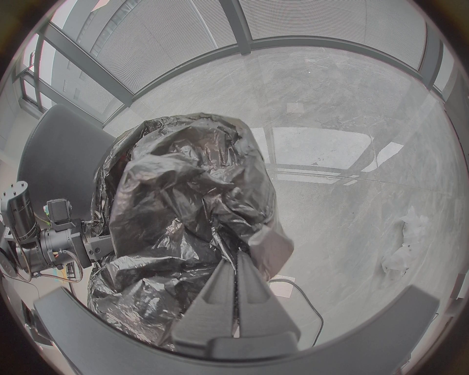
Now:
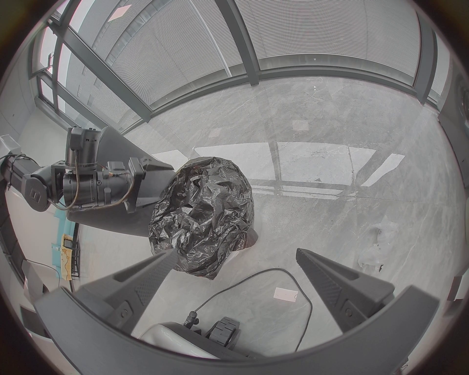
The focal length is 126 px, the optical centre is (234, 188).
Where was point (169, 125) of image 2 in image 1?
[149, 105]
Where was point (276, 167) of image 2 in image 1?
[276, 140]
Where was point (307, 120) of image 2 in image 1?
[312, 87]
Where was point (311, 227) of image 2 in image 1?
[326, 222]
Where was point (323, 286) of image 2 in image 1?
on the gripper
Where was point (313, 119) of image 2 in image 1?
[318, 85]
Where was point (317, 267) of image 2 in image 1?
on the gripper
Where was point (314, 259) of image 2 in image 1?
on the gripper
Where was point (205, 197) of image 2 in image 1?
moved
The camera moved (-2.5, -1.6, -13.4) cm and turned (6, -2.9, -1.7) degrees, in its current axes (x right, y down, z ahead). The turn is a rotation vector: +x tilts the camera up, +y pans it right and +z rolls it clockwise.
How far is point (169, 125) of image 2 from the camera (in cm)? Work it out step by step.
Match in image 1: (149, 105)
Lens distortion: too large to triangulate
Depth by eye: about 104.1 cm
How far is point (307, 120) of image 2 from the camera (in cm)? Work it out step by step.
Match in image 1: (312, 87)
Lens distortion: too large to triangulate
Depth by eye: about 50.5 cm
